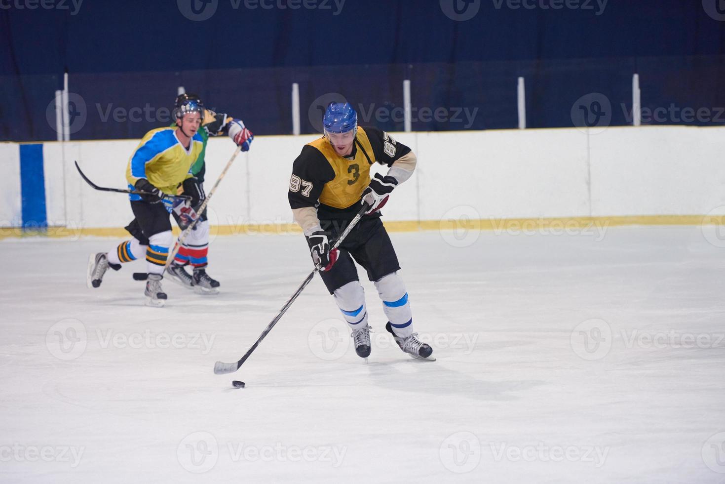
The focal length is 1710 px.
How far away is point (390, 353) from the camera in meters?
6.89

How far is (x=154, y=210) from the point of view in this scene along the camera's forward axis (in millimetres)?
9828

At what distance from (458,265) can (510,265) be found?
0.41 m

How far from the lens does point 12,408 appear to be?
540 cm

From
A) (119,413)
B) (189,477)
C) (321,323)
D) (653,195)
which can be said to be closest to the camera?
(189,477)

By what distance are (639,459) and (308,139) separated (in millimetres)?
12892

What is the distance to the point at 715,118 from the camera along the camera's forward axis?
18.2 metres

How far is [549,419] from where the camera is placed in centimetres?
485

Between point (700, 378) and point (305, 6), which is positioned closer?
point (700, 378)

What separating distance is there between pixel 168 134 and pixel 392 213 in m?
7.22

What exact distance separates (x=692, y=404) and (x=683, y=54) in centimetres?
1513

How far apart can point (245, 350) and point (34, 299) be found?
3.31 metres

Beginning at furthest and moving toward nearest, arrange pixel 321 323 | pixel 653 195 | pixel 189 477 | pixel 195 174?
pixel 653 195 > pixel 195 174 > pixel 321 323 > pixel 189 477

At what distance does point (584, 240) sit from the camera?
14.7m

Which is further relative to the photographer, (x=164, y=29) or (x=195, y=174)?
(x=164, y=29)

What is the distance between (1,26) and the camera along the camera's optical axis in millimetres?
19969

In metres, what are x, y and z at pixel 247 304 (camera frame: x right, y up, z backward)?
(-0.64, -0.35, -9.48)

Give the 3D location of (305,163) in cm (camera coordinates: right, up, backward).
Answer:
(-21, 29, -619)

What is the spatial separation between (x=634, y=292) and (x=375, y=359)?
3.10 meters

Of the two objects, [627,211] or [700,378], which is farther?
[627,211]

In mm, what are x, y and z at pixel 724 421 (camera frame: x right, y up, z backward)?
(1002, -495, -4715)

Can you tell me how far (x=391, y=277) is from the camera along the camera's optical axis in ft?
21.1

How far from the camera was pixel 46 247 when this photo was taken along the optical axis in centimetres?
1584
